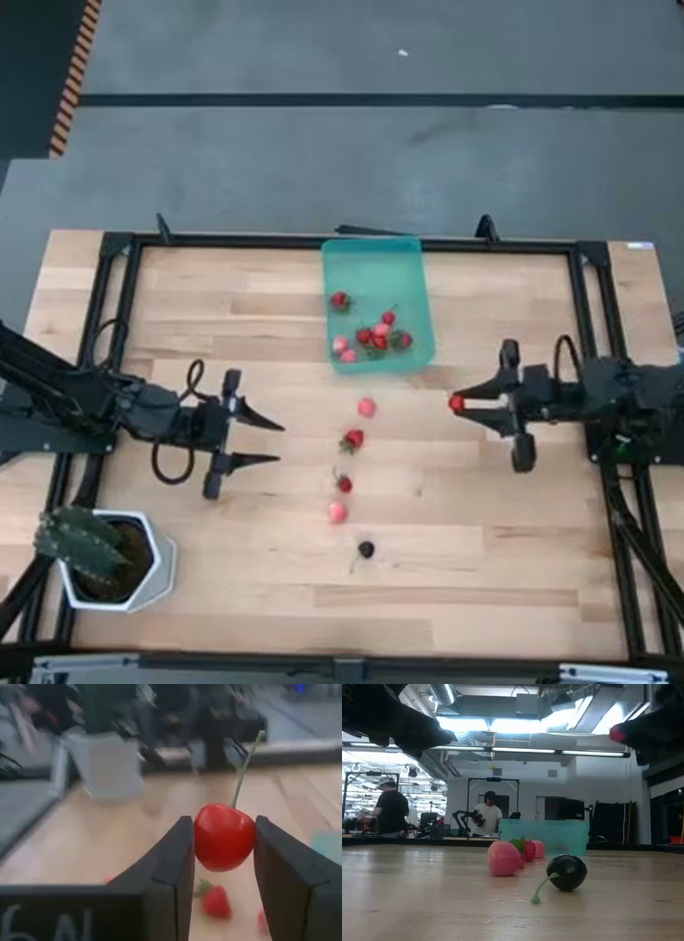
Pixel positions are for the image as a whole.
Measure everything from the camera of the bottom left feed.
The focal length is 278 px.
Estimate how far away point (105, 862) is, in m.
0.407
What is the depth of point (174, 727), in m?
0.414
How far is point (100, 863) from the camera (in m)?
0.406
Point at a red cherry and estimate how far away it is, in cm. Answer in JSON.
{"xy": [222, 837], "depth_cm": 9.8}
